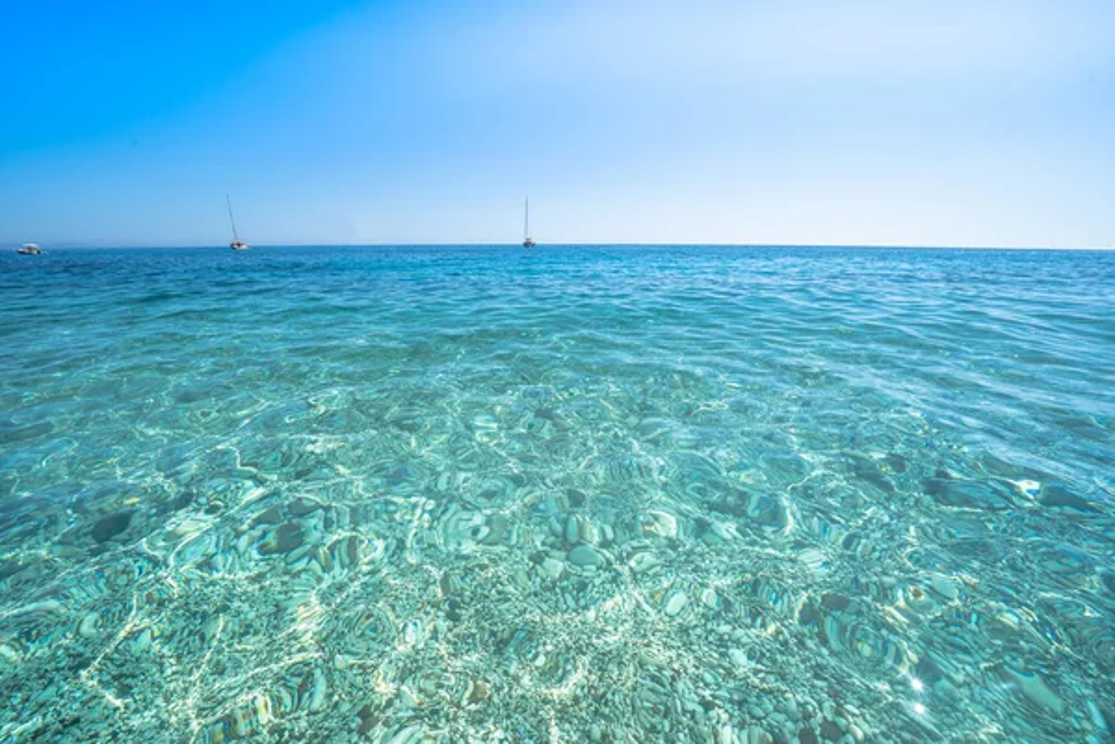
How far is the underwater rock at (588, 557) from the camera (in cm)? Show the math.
Endpoints: (567, 559), (603, 556)
Physical span ~ 33.2 cm
Span in the image = sqrt((603 - 567)**2 + (559 - 556)**2) = 36 px
Focal length ~ 380 px
Depth = focal length * physical span / span in the image = 380 * 33.2 / 36 = 350.4 cm
